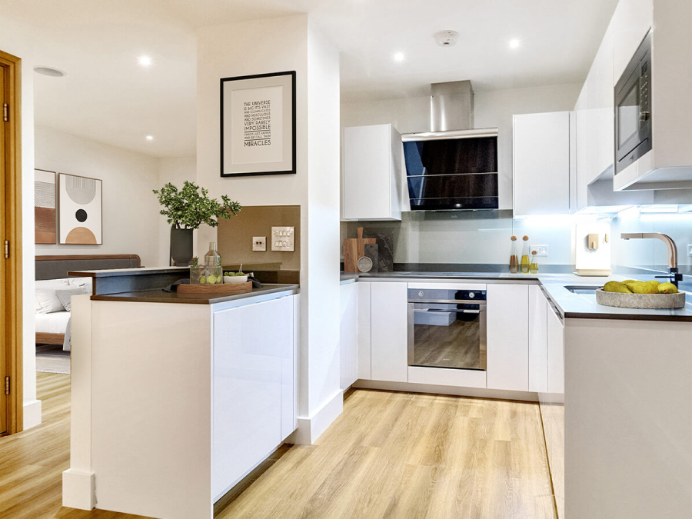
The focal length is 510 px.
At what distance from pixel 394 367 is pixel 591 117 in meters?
2.07

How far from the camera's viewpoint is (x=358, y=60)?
3.43 metres

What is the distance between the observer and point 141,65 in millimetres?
3539

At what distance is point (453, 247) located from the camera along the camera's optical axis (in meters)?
4.22

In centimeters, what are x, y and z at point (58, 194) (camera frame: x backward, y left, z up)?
(-570, 318, 71)

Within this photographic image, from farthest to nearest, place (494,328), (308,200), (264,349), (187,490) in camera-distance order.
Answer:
1. (494,328)
2. (308,200)
3. (264,349)
4. (187,490)

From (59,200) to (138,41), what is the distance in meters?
3.30

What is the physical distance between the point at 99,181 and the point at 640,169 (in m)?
6.09

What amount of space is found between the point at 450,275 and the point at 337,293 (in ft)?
3.00

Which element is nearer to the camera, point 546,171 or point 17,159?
point 17,159

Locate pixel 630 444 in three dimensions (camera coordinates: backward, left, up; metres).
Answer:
(-1.55, -0.87, -0.57)

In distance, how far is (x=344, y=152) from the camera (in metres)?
4.02

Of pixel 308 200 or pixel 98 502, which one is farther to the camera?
pixel 308 200

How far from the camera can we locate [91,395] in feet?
6.76

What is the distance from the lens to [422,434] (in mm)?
2878

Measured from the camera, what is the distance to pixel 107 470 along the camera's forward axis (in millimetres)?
2042

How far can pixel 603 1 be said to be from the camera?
8.60ft

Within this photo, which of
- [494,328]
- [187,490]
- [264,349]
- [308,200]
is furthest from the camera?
[494,328]

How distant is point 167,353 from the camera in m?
1.95

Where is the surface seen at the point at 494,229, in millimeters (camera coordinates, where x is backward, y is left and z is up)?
(-4116, -1201, 241)

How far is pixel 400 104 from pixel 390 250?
1.23 m

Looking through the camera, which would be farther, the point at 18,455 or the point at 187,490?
the point at 18,455

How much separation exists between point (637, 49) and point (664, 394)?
1149 mm
